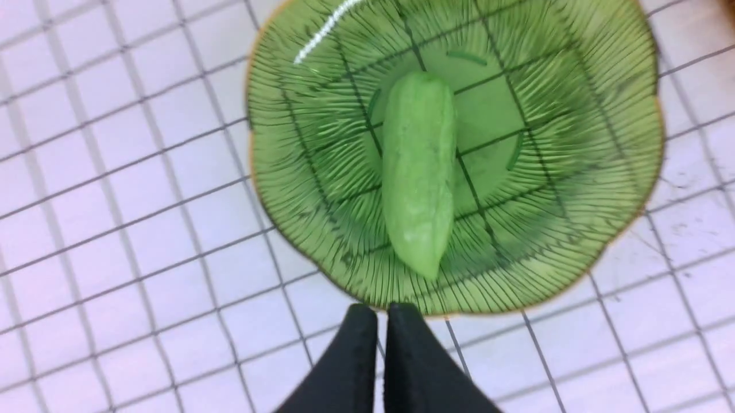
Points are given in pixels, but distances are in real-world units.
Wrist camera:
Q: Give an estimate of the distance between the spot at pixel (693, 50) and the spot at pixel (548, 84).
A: 9.3 cm
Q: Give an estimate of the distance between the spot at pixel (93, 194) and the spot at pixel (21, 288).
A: 8.6 cm
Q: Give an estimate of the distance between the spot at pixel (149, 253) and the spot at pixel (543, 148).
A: 27.8 cm
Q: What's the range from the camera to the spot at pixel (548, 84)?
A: 34.1 cm
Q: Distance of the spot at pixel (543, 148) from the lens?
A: 33.9 cm
